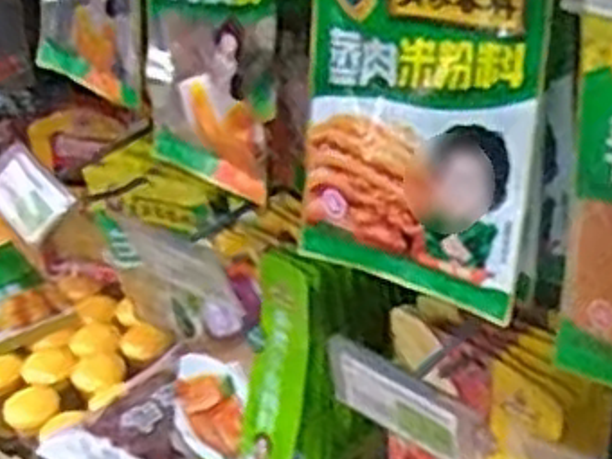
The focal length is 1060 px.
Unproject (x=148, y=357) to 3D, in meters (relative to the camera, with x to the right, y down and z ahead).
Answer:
(-0.147, 0.119, 0.994)

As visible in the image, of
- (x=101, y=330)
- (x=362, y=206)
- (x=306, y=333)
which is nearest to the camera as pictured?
(x=362, y=206)

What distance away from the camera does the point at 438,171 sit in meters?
0.526

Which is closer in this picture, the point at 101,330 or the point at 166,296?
the point at 166,296

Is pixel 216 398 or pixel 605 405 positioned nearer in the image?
pixel 605 405

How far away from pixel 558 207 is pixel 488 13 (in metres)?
0.107

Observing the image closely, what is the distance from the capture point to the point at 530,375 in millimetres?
596

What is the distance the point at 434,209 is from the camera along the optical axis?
20.92 inches

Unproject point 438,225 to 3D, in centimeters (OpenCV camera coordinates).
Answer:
(6.7, -0.2, 53.3)

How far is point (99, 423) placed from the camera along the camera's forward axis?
0.883 m

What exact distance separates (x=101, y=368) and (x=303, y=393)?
0.354 meters

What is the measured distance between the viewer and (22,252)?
112.1 cm

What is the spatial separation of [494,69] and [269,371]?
11.95 inches

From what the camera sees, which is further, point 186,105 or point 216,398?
point 216,398

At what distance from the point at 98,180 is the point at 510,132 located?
414 mm

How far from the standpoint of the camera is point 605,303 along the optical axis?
48.4cm

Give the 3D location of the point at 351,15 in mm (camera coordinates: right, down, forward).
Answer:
(23, -105, 519)

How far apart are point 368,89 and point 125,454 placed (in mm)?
439

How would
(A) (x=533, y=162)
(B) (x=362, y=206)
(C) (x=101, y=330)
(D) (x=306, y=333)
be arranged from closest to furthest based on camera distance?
(A) (x=533, y=162) < (B) (x=362, y=206) < (D) (x=306, y=333) < (C) (x=101, y=330)

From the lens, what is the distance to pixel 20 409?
3.165ft

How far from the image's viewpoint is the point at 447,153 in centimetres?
52.0

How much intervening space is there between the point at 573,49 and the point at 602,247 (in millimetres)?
89

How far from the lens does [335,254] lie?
0.585m
